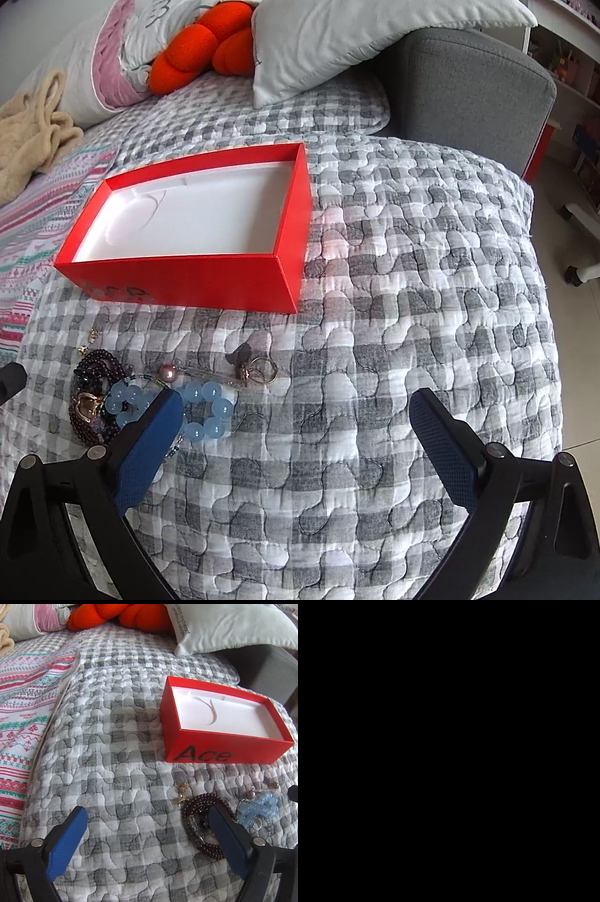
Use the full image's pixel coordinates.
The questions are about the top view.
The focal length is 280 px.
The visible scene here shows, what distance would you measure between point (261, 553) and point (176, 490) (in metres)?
0.06

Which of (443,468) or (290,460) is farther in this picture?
(290,460)

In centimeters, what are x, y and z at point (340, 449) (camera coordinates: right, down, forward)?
(2.1, 7.6, 12.9)

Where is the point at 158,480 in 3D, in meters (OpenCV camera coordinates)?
(-0.084, 0.106, 0.127)

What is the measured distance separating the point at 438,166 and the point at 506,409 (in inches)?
8.25

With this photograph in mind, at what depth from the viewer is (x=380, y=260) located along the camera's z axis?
7.09 inches

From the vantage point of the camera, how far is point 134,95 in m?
0.55

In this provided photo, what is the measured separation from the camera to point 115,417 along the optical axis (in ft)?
0.46

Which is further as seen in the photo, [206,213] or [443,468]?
[206,213]

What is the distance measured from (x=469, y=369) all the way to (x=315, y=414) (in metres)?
0.09

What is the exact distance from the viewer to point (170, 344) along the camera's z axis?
0.17m

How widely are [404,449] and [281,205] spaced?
15.1cm

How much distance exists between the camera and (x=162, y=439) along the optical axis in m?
0.08

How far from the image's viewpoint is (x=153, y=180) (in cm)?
19.2

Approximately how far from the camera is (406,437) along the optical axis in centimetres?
12.8

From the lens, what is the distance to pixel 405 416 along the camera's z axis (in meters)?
0.13

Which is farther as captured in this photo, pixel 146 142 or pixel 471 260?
pixel 146 142
